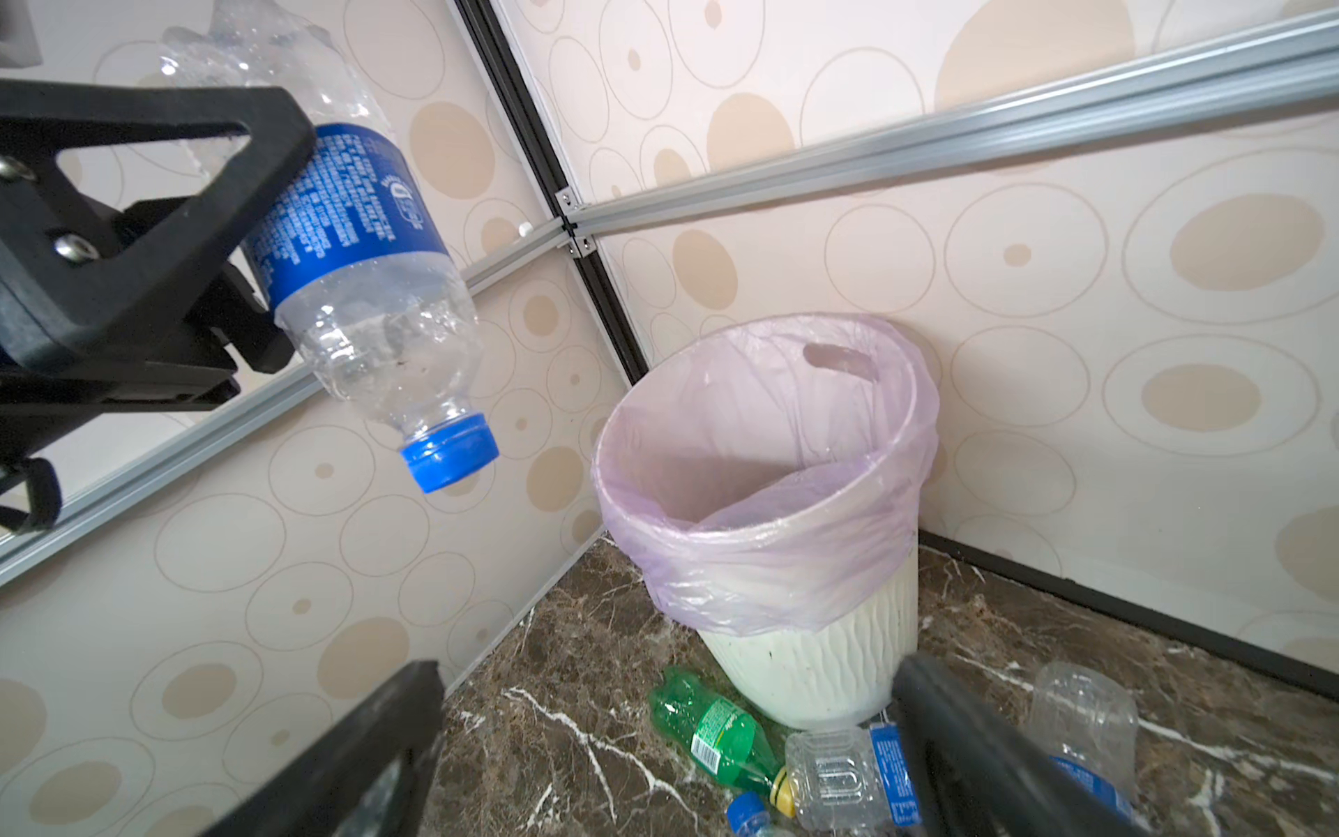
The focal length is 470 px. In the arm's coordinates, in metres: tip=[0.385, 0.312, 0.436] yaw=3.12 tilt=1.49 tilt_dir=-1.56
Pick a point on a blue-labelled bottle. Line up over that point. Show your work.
Blue-labelled bottle: at (340, 210)
Going straight down, the gripper lands: below the image
Error right in the image ≈ -0.069 m
Error up in the image ≈ 0.098 m
Image right, in the arm's axes = (cos(yaw), sin(yaw)) = (cos(3.12), sin(3.12)) = (-1.000, 0.022)
Image up, in the arm's axes = (-sin(yaw), cos(yaw)) = (-0.022, -1.000)
Move = error right × image right + error up × image up = -0.069 × (-1.000, 0.022) + 0.098 × (-0.022, -1.000) = (0.067, -0.100) m
Target = tip + move = (0.385, 0.312) + (0.067, -0.100) = (0.452, 0.212) m
Length of the move = √(0.067² + (-0.100)²) = 0.120 m
Lined up already (within 0.02 m)? 0.120 ≥ 0.02, so no
